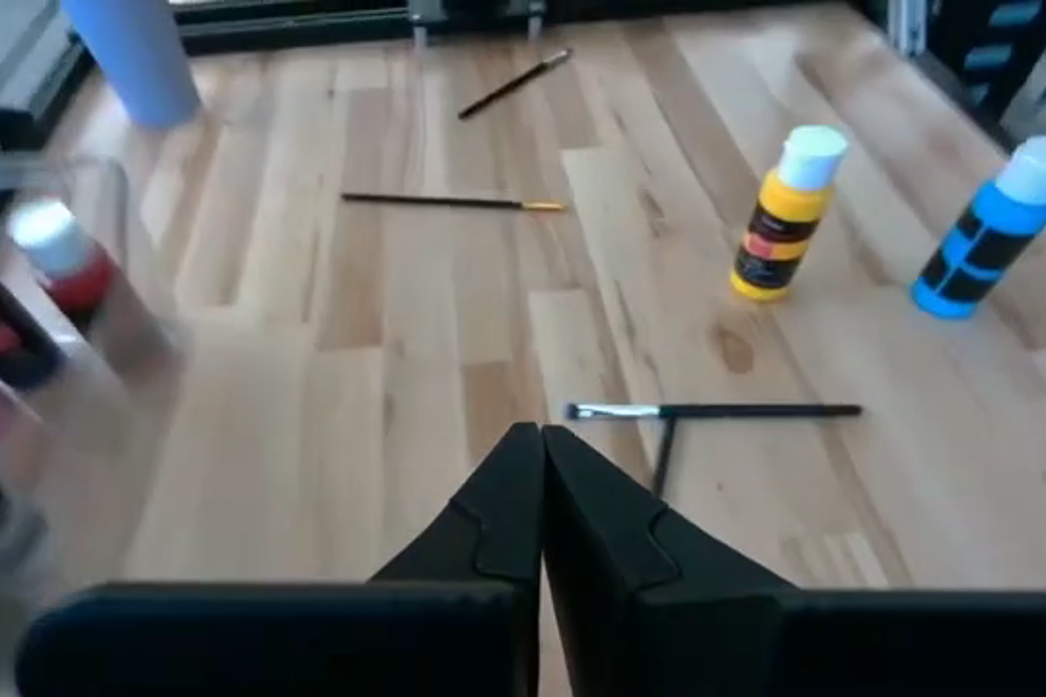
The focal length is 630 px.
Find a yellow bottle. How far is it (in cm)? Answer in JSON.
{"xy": [785, 215], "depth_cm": 32.5}
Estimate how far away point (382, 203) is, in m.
0.445
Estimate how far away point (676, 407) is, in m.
0.325
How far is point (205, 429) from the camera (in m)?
0.333
